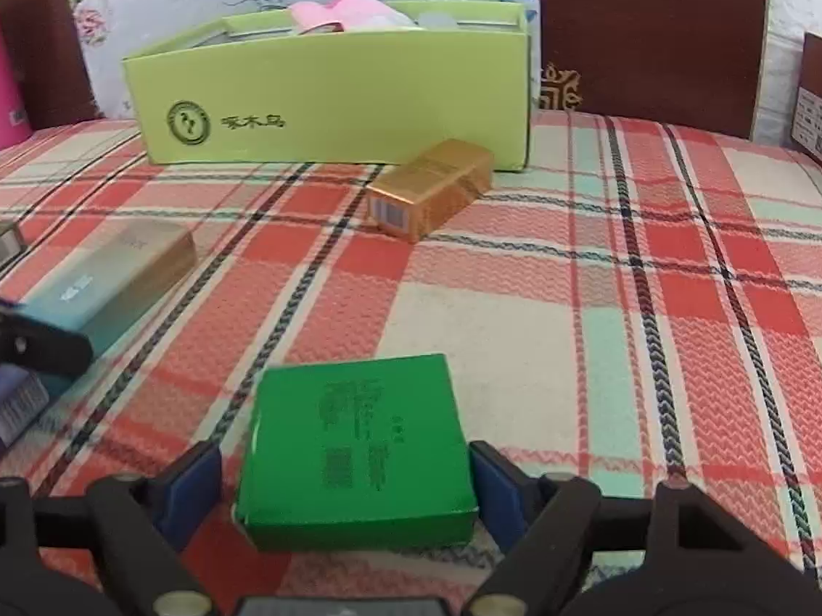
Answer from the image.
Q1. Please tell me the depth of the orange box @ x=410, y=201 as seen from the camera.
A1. Roughly 10.1 in.

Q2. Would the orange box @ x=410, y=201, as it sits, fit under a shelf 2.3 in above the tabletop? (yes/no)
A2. Yes.

